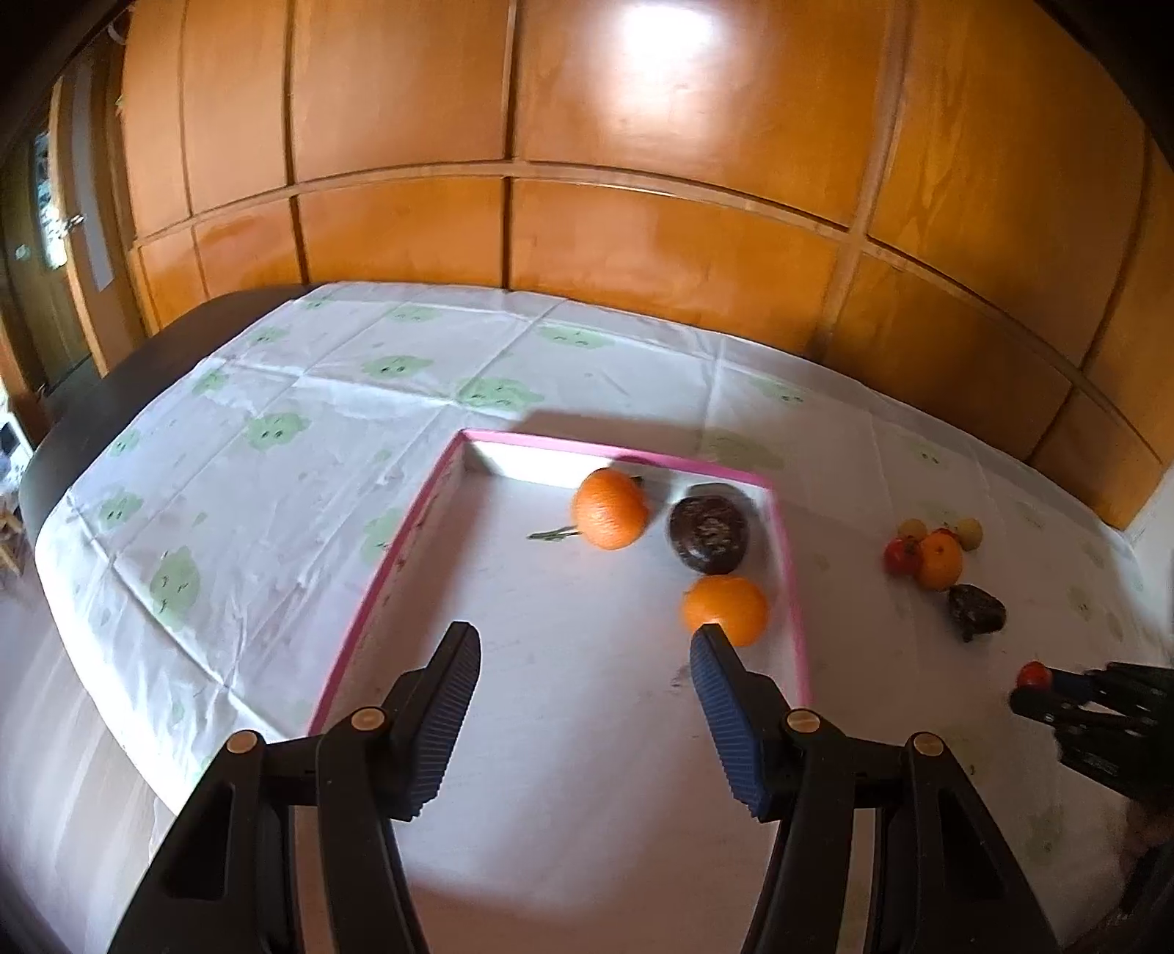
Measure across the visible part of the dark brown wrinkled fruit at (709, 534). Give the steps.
True span: about 4.1 cm
Edge pixels: (669, 534), (748, 534)
Span in the image = 748 - 669 = 79 px
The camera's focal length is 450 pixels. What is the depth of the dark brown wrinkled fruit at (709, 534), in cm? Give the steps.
Depth = focal length * true span / span in the image = 450 * 4.1 / 79 = 23.4 cm
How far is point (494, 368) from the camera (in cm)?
35.3
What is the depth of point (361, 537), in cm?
23.2
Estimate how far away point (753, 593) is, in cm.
18.9
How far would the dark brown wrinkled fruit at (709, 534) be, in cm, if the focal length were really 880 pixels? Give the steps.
Depth = focal length * true span / span in the image = 880 * 4.1 / 79 = 45.7 cm
